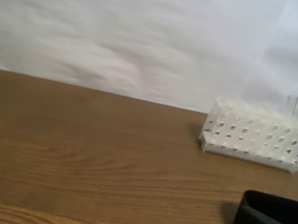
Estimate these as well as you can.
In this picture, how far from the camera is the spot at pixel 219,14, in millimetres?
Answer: approx. 584 mm
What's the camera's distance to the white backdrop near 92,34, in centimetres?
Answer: approx. 57.4 cm
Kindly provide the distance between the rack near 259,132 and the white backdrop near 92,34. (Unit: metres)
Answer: approx. 0.385 m
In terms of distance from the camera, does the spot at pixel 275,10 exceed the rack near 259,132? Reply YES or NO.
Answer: YES
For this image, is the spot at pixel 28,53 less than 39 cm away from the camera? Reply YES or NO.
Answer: NO
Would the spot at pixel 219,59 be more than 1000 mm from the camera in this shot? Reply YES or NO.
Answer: NO
